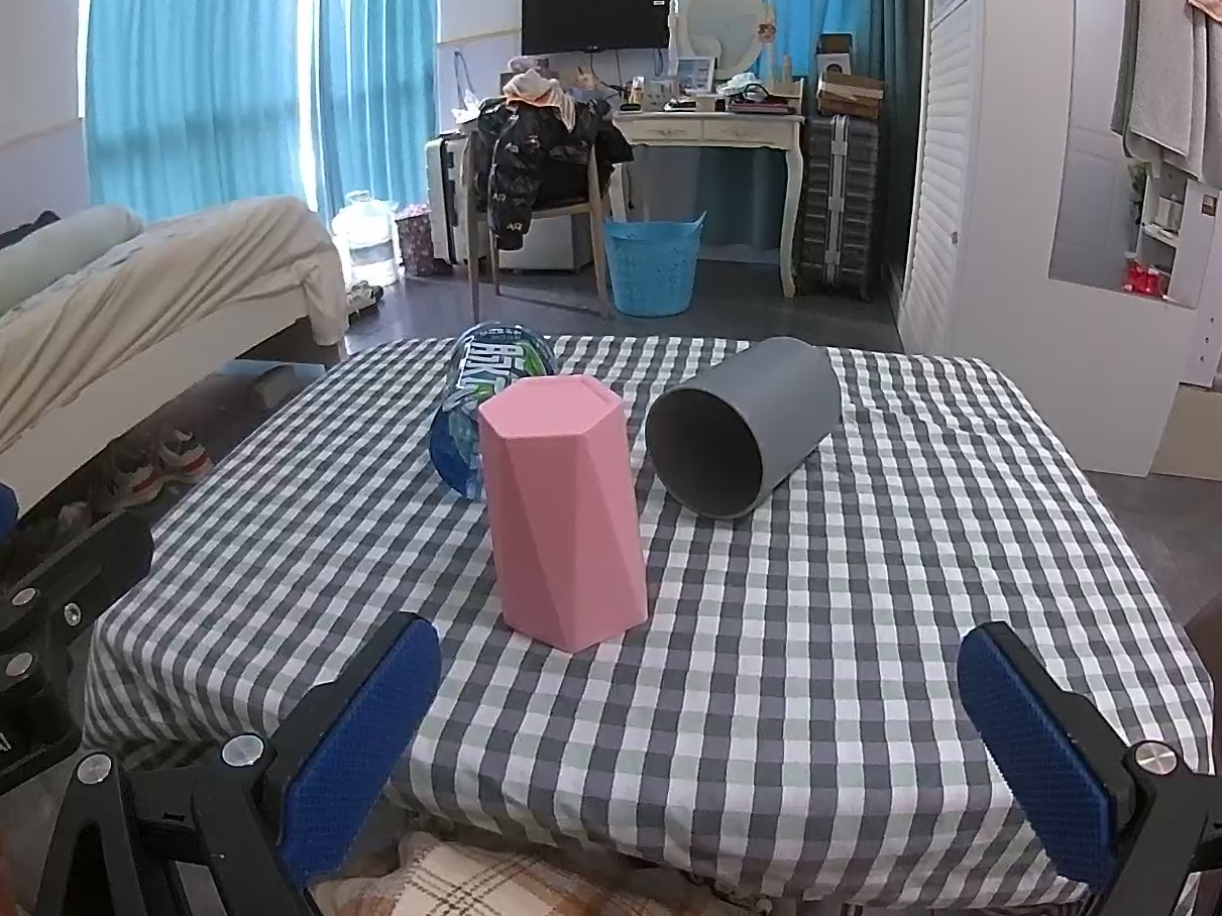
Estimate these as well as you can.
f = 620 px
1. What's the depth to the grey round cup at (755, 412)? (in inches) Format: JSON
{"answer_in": 11.2}
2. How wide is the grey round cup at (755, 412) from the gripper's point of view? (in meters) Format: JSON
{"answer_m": 0.065}
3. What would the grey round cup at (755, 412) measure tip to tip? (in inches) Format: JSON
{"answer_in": 4.4}
